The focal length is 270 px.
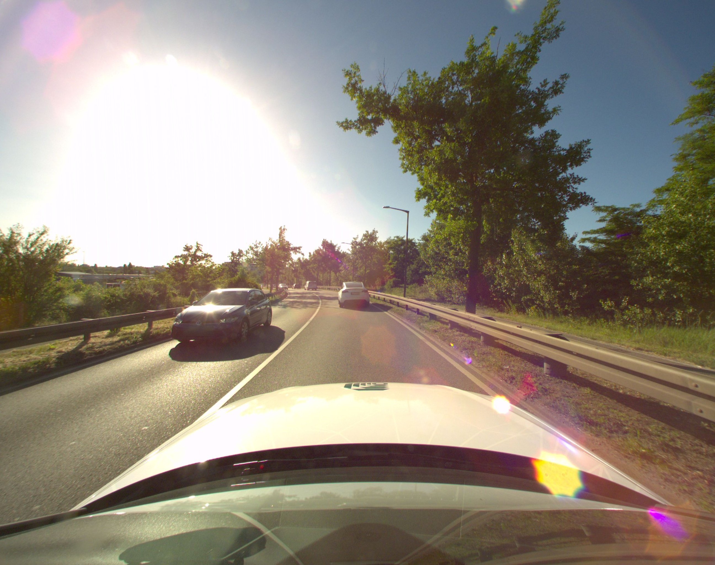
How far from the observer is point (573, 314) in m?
11.3

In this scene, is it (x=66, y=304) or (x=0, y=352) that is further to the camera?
(x=66, y=304)

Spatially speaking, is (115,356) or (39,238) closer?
(115,356)

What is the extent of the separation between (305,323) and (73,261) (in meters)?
8.83

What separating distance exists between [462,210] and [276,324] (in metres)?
7.61

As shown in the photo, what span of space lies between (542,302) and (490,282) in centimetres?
361

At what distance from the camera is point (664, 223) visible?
9060mm

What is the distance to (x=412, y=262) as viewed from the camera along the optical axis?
5542cm

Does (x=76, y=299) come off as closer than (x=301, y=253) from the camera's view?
Yes

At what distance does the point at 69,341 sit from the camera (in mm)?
6285

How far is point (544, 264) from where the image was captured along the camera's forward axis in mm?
12126

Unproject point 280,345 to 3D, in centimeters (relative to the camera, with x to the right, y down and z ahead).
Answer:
(-202, 157, 658)

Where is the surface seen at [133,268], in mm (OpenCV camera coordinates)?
(-13046, -720, 15221)

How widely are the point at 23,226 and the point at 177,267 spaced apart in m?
19.0

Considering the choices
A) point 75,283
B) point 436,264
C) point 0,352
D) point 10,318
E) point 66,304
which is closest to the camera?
point 0,352

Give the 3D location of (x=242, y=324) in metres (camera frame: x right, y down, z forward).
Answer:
(-3.39, 1.21, 7.58)

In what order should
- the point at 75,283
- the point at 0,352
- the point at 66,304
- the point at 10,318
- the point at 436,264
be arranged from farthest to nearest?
1. the point at 436,264
2. the point at 75,283
3. the point at 66,304
4. the point at 10,318
5. the point at 0,352

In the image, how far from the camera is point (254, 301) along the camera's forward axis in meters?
8.52

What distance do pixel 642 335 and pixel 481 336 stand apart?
5.02 metres

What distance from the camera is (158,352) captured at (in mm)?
5995

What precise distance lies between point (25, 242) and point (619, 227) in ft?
78.9

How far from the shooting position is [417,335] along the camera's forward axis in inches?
299

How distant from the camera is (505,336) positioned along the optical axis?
15.4ft
